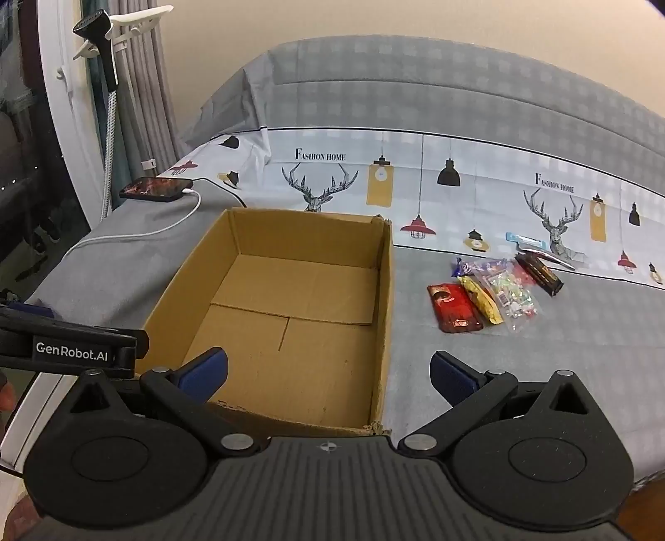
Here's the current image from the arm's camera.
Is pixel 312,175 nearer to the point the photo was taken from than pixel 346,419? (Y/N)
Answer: N
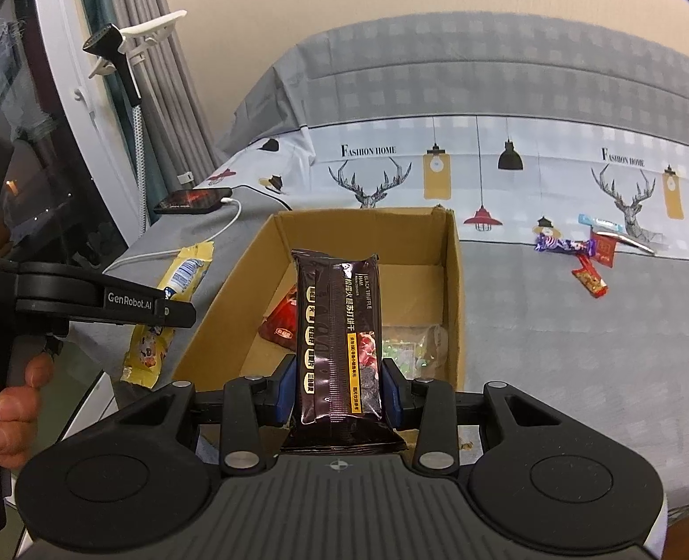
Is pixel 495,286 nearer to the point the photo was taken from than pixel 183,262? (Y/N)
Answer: N
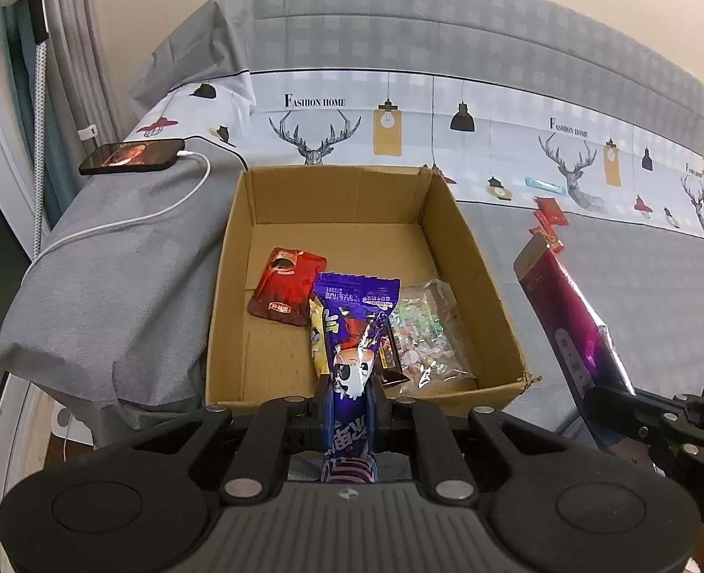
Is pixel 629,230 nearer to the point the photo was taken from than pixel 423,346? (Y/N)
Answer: N
